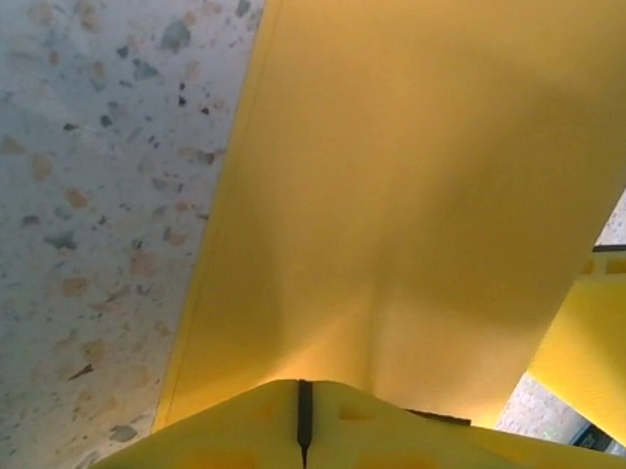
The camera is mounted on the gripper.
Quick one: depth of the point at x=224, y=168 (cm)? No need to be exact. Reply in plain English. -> The z-distance from the camera to the point at x=224, y=168 is 8 cm.
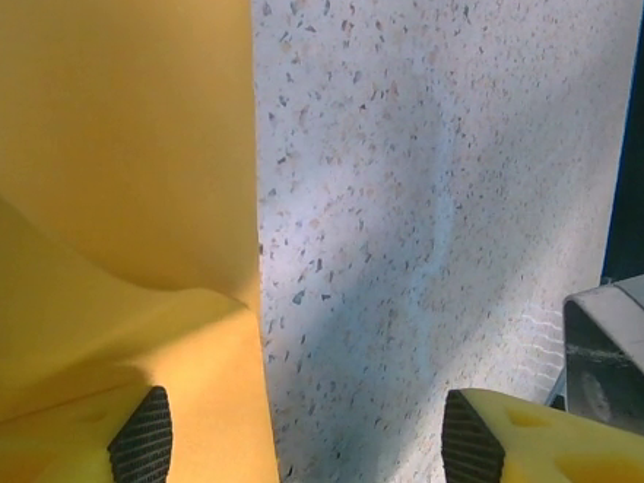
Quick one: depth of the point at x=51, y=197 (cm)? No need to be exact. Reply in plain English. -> The z-distance from the camera to the point at x=51, y=197 is 8 cm.
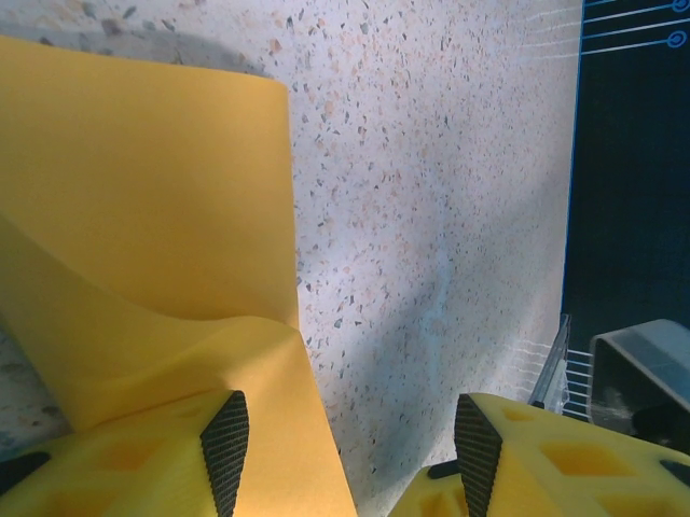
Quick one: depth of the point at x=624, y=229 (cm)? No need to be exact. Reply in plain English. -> The z-distance from the camera to the point at x=624, y=229 is 55 cm.
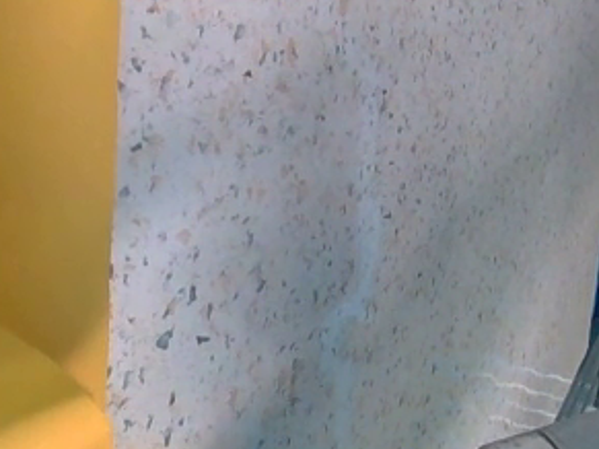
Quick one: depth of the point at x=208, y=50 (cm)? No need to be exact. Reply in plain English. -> The z-distance from the camera to the point at x=208, y=50 is 13 cm.
